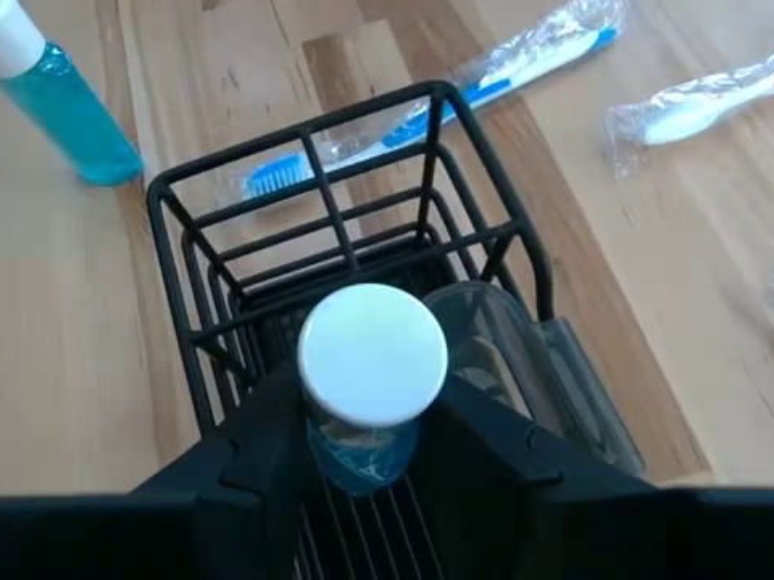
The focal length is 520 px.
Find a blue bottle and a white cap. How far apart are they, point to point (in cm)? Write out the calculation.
Blue bottle: pixel (26, 65), depth ≈ 17.3 cm
White cap: pixel (371, 340), depth ≈ 7.8 cm
Difference in the image plane ≈ 13.4 cm
Depth difference = 17.3 - 7.8 = 9.5 cm
Total distance = √(difference in the image plane² + depth difference²) = √(13.4² + 9.5²) = 16.4 cm
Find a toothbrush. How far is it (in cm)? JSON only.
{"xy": [682, 120], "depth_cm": 20.3}
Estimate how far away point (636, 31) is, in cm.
23.1
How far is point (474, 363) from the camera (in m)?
0.109
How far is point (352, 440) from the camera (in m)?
0.083
